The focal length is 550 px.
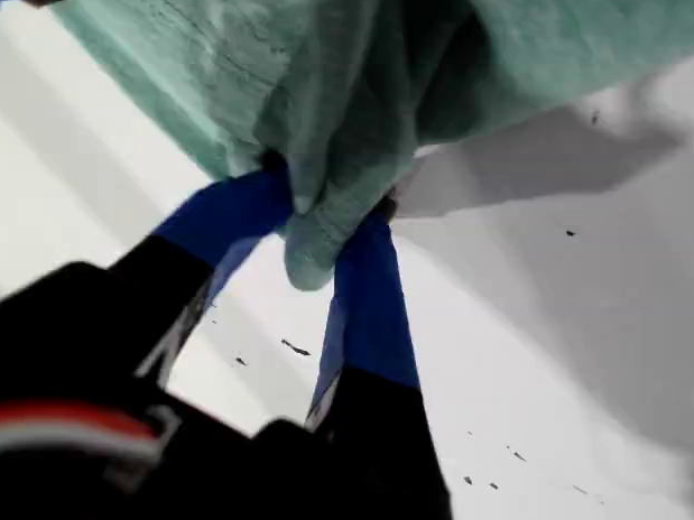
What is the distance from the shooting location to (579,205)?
0.438ft

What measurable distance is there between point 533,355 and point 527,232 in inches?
1.72

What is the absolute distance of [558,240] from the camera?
141 millimetres

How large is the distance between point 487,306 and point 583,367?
3.2 cm

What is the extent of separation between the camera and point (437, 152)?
14.2 centimetres

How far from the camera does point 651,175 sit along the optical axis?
0.401 feet

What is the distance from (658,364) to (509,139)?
7.5cm

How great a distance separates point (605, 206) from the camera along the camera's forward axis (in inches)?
5.15

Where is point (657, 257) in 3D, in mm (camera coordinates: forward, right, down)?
(132, 74, -1)

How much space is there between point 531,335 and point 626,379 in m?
0.028

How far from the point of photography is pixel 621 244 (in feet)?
0.441

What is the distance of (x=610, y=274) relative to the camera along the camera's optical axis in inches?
5.52

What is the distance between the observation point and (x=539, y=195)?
13.7 cm

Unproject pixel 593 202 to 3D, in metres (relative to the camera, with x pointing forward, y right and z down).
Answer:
(0.132, 0.059, -0.014)

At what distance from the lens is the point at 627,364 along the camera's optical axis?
0.505 feet

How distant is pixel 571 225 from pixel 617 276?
0.69 inches

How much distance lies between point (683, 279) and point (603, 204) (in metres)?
0.027

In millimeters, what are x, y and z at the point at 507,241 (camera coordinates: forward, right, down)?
(148, 43, -5)
